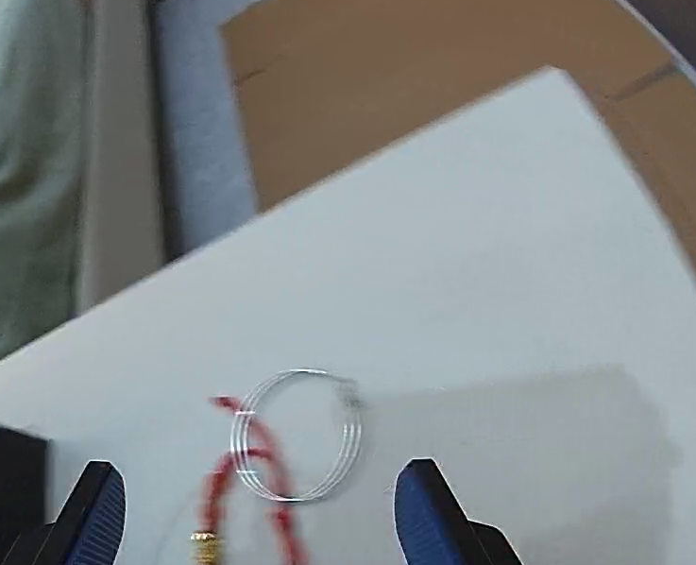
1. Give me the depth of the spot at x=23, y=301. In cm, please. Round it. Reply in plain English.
The spot at x=23, y=301 has a depth from the camera of 48 centimetres.
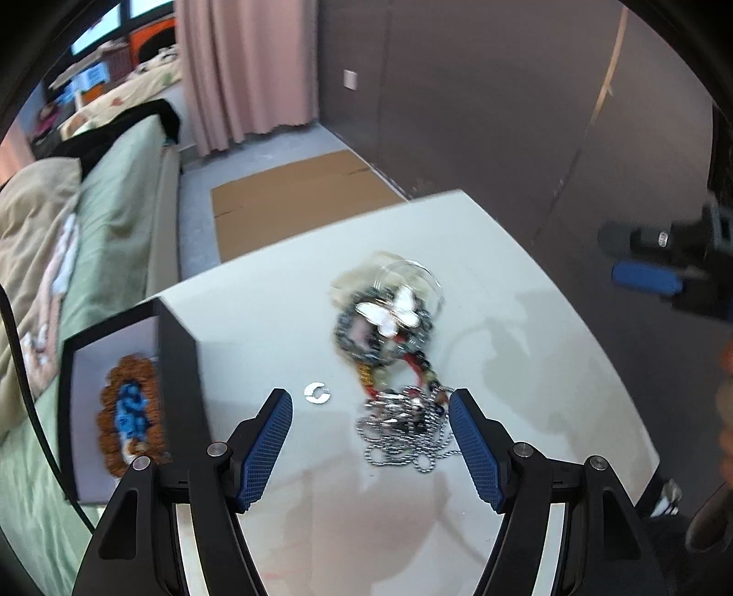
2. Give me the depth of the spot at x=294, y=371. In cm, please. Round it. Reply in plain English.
The spot at x=294, y=371 has a depth from the camera of 17 centimetres.
